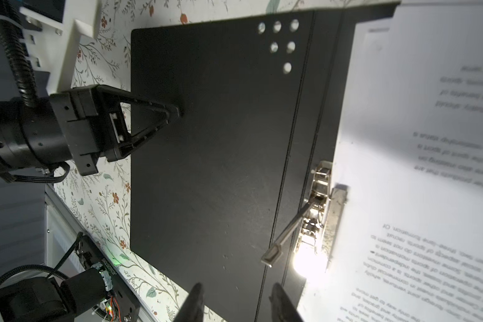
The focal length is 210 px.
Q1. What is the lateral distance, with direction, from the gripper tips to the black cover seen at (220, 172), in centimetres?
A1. 1.7 cm to the left

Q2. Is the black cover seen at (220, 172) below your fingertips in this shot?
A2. No

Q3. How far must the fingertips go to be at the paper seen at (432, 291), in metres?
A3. Around 0.150 m

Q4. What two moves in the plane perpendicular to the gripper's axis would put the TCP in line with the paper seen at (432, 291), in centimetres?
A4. 13.8 cm to the right and 4.7 cm down

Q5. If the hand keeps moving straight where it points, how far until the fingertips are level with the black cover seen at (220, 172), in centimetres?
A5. Around 14.5 cm

